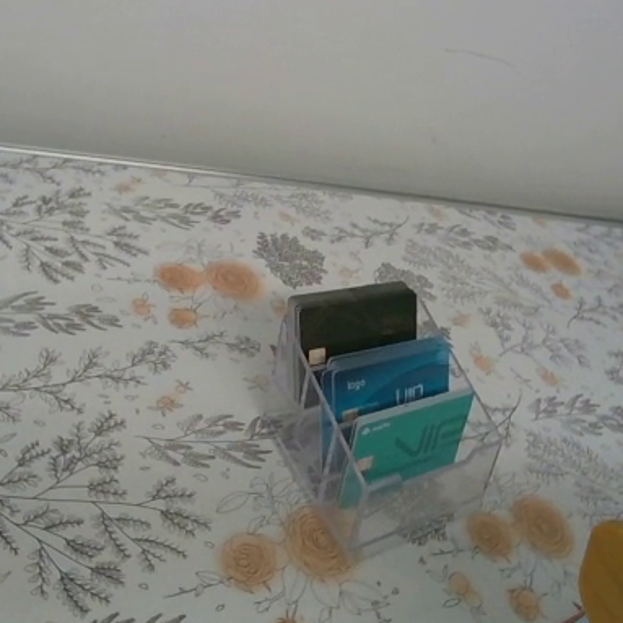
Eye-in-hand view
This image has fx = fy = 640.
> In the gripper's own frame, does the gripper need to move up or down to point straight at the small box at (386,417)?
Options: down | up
down
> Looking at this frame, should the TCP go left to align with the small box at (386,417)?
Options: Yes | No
No
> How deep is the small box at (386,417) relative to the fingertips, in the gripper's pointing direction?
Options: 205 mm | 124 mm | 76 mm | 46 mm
205 mm
